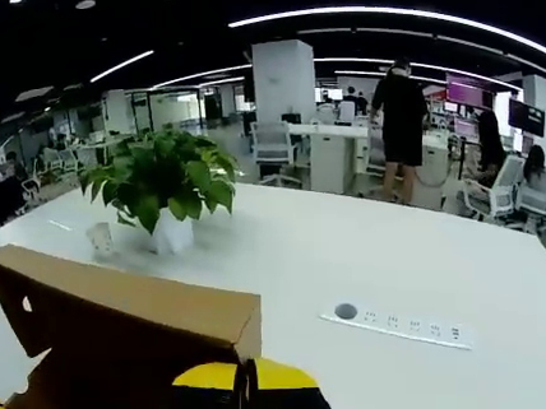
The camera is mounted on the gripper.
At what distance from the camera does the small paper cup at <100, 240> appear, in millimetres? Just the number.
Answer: 595
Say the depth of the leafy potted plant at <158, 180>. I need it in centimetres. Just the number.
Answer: 52.9
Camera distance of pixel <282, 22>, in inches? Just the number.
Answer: 161.3
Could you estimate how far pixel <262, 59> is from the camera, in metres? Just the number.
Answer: 4.856
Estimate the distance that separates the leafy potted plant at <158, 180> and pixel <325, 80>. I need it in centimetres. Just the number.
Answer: 611.3
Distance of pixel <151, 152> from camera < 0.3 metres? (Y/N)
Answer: N
